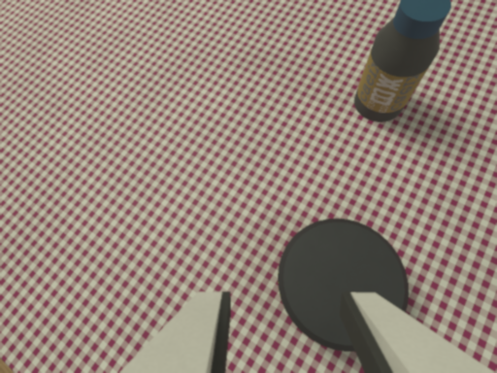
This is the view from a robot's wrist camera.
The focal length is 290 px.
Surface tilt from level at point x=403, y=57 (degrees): 65 deg
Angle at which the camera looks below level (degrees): 68 deg
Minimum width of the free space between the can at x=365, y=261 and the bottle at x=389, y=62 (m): 0.106 m
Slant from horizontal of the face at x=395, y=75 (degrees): 89 deg
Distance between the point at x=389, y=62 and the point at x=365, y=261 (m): 0.140 m
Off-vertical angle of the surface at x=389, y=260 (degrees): 89 deg
